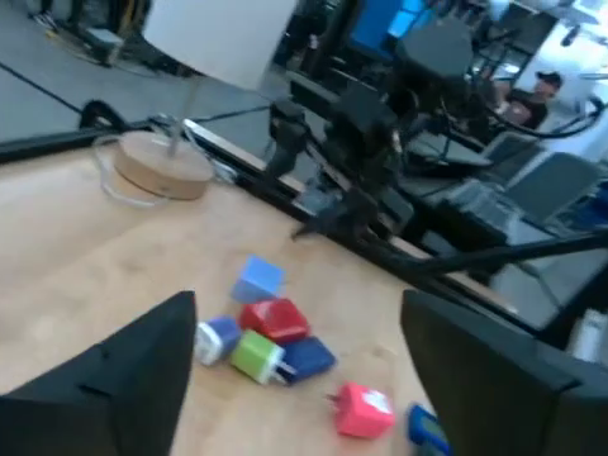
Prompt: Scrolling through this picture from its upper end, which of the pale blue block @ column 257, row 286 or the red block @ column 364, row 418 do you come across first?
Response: the pale blue block

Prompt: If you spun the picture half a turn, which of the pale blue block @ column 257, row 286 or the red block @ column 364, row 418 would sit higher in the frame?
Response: the red block

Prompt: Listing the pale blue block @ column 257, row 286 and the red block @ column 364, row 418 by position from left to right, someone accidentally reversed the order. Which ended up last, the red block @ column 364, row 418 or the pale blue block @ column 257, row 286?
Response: the pale blue block

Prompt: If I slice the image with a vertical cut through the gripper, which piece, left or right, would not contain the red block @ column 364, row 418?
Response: left

